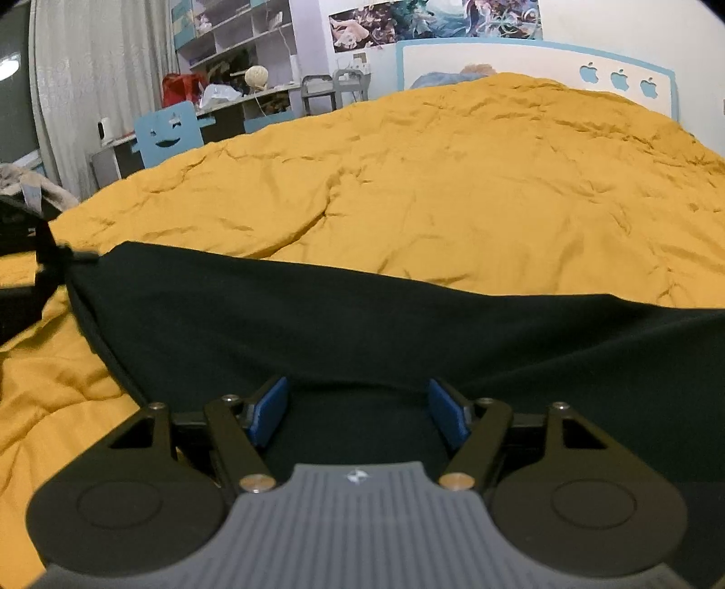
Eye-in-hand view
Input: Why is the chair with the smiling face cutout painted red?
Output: The chair with the smiling face cutout is blue, not red.
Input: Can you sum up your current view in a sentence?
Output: I see a dark piece of fabric lying on a bed with a yellow cover, with my gripper in front of it and a desk and shelves in the background.
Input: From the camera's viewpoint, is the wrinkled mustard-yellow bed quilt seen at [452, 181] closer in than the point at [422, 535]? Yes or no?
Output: No
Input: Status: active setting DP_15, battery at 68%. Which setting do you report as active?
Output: DP_15
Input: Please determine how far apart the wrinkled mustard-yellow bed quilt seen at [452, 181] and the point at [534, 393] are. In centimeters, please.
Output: 32.5 cm
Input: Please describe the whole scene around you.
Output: I'm in a bedroom, with my two gripper fingers over a dark cloth spread on a rumpled yellow bed cover. Behind the bed is a white headboard with blue trim and apple-shaped cutouts, with colourful artwork on the wall above it. To the left are a cluttered desk with shelves, a blue chair and a grey curtain.
